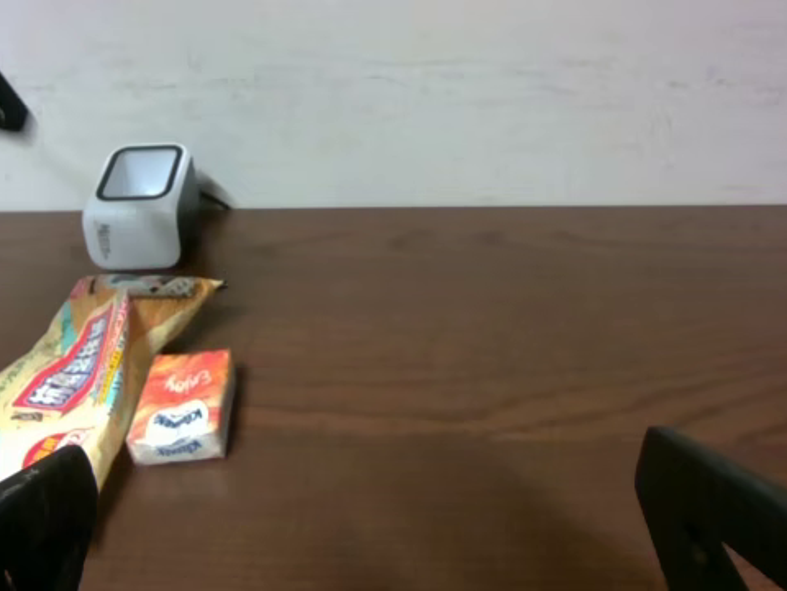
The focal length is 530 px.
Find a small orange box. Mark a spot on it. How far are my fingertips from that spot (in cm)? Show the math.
Where the fingertips would meet: at (353, 489), depth ~ 9.5 cm
Small orange box: at (179, 432), depth ~ 28.9 cm
Ahead = object depth - fingertip depth = 28.9 - 9.5 = 19.4 cm
Right of the fingertips ~ -9.5 cm
Down from the fingertips ~ 4.1 cm
Total distance = sqrt(ahead**2 + right**2 + down**2) = sqrt(19.4**2 + (-9.5)**2 + 4.1**2) = 22.0 cm
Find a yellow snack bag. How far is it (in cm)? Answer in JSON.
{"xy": [58, 401], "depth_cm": 30.1}
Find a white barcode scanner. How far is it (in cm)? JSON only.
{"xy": [141, 206], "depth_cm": 47.6}
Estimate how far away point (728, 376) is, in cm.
34.5
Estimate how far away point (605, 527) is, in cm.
25.8
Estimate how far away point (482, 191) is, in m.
0.594
